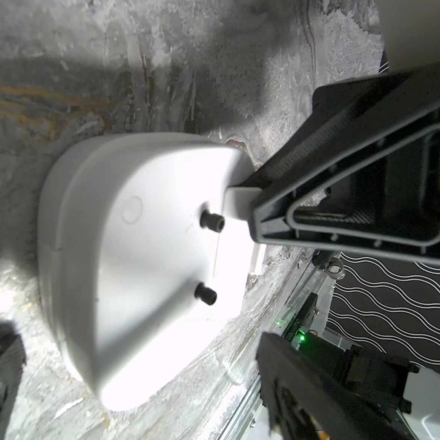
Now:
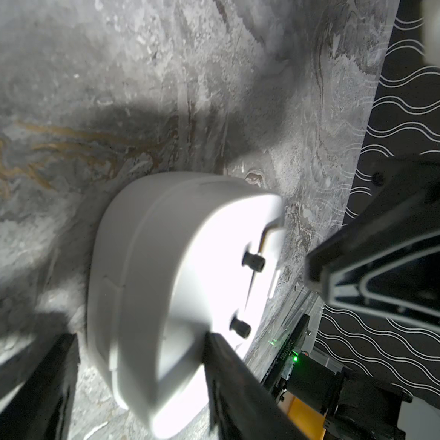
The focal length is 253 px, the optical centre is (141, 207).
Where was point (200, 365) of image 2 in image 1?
[157, 332]
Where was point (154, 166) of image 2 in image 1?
[106, 127]
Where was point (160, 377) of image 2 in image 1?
[101, 346]
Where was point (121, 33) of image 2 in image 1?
out of view
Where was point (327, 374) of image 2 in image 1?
[336, 351]
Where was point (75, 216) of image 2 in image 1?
[11, 180]
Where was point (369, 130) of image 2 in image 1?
hidden
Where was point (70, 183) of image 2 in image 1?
[0, 143]
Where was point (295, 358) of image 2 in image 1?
[302, 337]
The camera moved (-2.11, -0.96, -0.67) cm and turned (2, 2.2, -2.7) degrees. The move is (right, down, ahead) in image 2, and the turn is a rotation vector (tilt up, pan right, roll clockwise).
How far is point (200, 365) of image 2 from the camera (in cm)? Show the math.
In image 1: (157, 332)
Lens distortion: small, but non-square pixels can throw off triangulation
Depth by eye: about 9.2 cm
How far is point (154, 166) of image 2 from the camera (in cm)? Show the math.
In image 1: (106, 127)
Lens distortion: small, but non-square pixels can throw off triangulation
Depth by eye: about 10.3 cm
